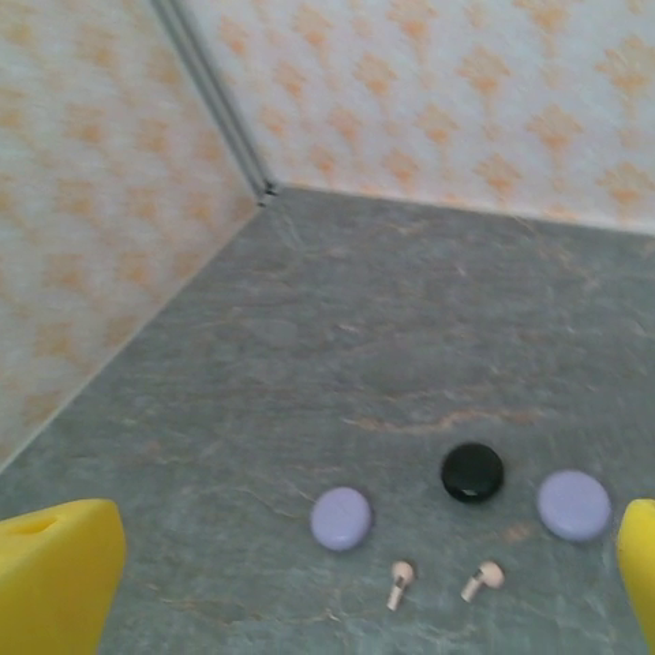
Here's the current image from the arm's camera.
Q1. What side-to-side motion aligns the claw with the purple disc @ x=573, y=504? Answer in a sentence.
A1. The left/right gap between the gripper fingers and the purple disc @ x=573, y=504 measures 14.4 cm right.

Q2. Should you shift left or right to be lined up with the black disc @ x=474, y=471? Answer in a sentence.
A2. Relative to the gripper, the black disc @ x=474, y=471 is on the right.

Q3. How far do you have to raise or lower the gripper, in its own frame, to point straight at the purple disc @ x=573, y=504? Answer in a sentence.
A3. For the arm to point straight at the purple disc @ x=573, y=504, its up/down shift in the end effector's frame is 20.5 cm down.

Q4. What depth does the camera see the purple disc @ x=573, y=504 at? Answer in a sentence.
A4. The purple disc @ x=573, y=504 sits 37.3 cm from the camera.

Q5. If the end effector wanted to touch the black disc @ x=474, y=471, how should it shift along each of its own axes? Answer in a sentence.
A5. In the gripper's frame, the offset from the fingertips to the black disc @ x=474, y=471 is 8.1 cm right, 21.2 cm down and 25.3 cm forward.

